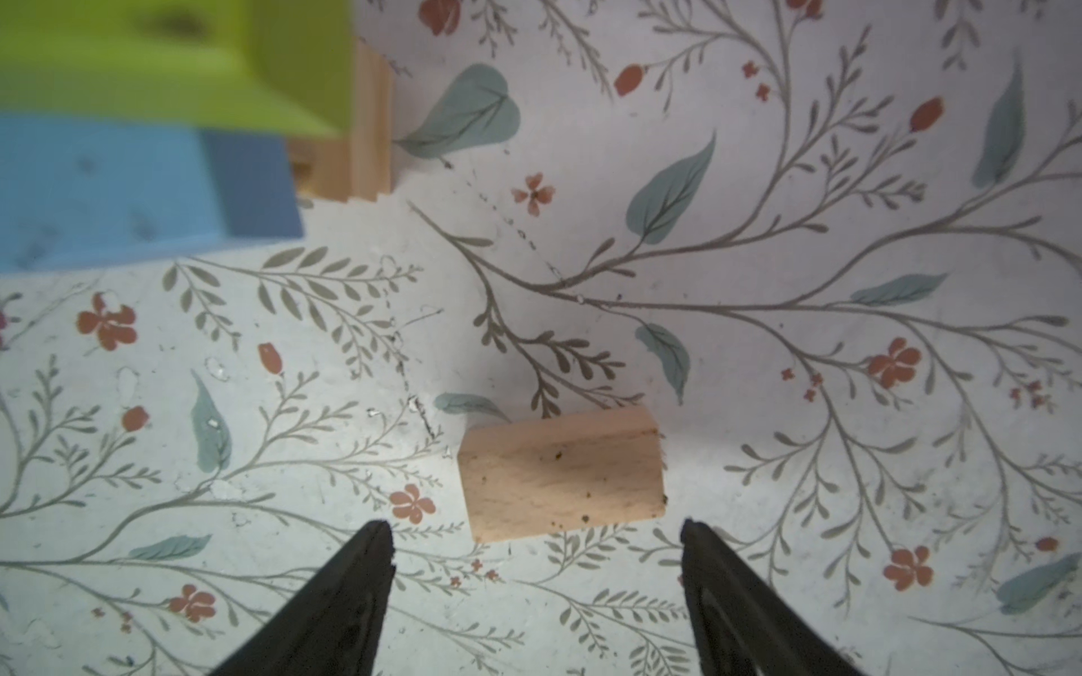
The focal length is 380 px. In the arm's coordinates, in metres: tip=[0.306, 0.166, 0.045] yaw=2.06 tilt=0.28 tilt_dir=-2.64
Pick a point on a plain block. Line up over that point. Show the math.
Plain block: pixel (562, 474)
Spot straight below the gripper: (533, 499)
Offset right in the picture ≈ 0.008 m
Offset up in the picture ≈ 0.007 m
Picture right, in the arm's axes = (cos(yaw), sin(yaw)) = (cos(2.06), sin(2.06)) = (-0.470, 0.883)
Picture up, in the arm's axes = (-sin(yaw), cos(yaw)) = (-0.883, -0.470)
Move = offset right × picture right + offset up × picture up = 0.008 × (-0.470, 0.883) + 0.007 × (-0.883, -0.470) = (-0.010, 0.004) m
Target = tip + move = (0.306, 0.166) + (-0.010, 0.004) = (0.296, 0.170) m
Distance to move = √((-0.010)² + 0.004²) = 0.011 m
Lined up already (within 0.02 m)? 0.011 < 0.02, so yes
